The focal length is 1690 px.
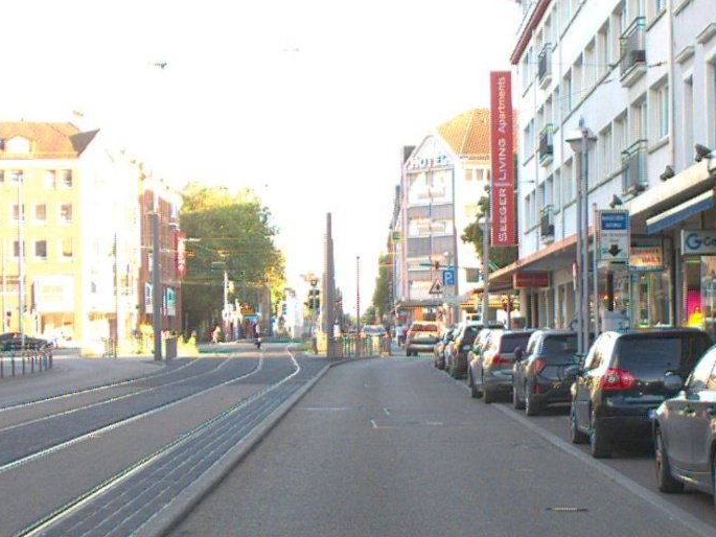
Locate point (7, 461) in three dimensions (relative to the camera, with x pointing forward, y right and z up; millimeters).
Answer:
(19469, -4016, -2118)

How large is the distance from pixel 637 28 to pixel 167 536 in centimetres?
3331

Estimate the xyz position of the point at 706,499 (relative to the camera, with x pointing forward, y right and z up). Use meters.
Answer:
(15.07, 3.14, -1.99)

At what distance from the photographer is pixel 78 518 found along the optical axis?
1320 centimetres

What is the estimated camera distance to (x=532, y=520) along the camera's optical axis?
1361cm

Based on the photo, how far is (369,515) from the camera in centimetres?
1407

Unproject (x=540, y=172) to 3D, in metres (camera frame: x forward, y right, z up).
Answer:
(66.91, 7.27, 3.59)

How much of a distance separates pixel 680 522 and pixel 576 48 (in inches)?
1645

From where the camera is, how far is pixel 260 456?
20.8 m

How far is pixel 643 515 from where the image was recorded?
1401cm

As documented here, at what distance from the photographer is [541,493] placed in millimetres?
15969

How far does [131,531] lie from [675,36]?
27092mm

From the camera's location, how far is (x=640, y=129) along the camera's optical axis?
4337 centimetres

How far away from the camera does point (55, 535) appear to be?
12.2 metres

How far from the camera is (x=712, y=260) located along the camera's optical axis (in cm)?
3319
